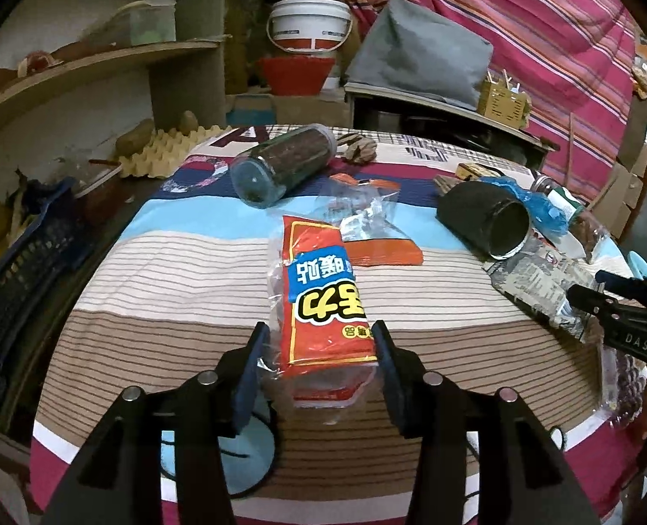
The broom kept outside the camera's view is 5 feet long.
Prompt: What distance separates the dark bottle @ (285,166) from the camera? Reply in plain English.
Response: 23.3 cm or so.

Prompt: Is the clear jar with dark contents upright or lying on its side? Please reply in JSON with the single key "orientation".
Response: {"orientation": "lying on its side"}

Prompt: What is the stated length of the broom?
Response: The broom is stated to be 5 feet long.

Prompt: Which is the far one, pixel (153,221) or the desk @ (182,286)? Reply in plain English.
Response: My answer is pixel (153,221).

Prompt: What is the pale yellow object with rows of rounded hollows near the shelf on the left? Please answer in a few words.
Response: An egg tray

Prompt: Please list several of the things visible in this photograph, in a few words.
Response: Red packet, jar, striped tablecloth, white bucket, black gripper

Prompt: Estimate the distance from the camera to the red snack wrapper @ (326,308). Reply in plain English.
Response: Maybe 11.5 cm.

